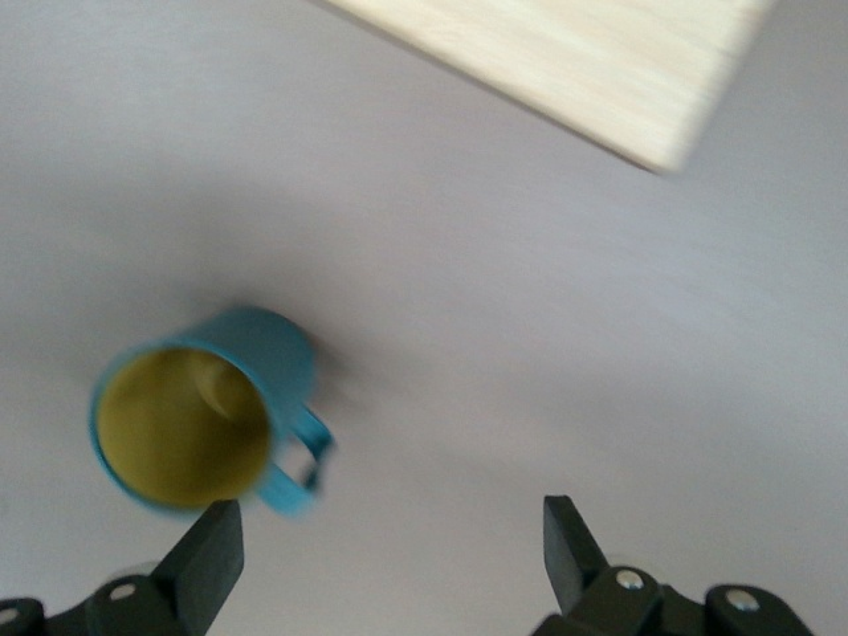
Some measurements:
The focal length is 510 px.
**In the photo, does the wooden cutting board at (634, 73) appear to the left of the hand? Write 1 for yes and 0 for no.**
0

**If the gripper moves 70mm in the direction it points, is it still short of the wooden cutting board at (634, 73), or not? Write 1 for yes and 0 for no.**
1

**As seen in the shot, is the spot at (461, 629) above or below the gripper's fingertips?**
The spot at (461, 629) appears below the gripper's fingertips in the shot.

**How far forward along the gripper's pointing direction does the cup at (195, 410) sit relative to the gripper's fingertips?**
Around 130mm to go.

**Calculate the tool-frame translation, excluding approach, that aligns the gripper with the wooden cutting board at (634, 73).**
Go 119mm to the right and 175mm up.

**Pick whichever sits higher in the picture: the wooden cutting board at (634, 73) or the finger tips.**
The wooden cutting board at (634, 73) is higher in the picture.

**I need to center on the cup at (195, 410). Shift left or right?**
Hmm, left.

